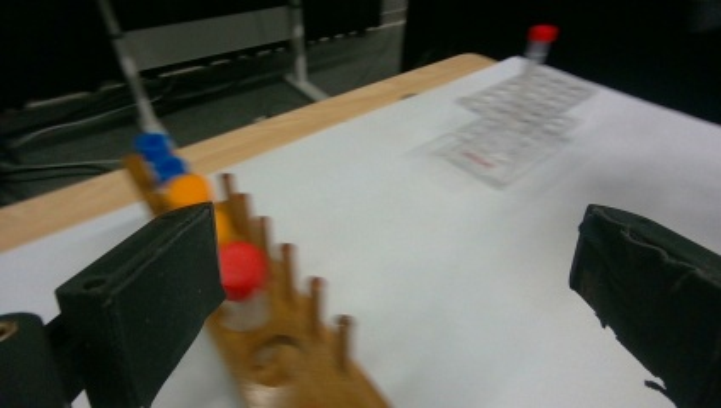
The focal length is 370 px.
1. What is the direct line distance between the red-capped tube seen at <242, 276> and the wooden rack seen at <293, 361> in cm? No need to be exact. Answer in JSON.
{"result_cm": 11}
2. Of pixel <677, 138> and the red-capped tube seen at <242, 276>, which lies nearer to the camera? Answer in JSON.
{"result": "red-capped tube seen at <242, 276>"}
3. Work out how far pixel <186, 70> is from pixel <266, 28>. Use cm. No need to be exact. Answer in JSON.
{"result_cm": 59}
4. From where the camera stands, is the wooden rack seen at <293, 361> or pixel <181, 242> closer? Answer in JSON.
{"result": "pixel <181, 242>"}
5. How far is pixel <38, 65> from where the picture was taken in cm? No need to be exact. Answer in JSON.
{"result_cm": 162}
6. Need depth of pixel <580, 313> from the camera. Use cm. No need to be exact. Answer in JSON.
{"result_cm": 28}
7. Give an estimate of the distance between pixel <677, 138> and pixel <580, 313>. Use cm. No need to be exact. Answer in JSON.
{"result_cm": 36}
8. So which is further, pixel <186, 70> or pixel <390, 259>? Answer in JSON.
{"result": "pixel <186, 70>"}
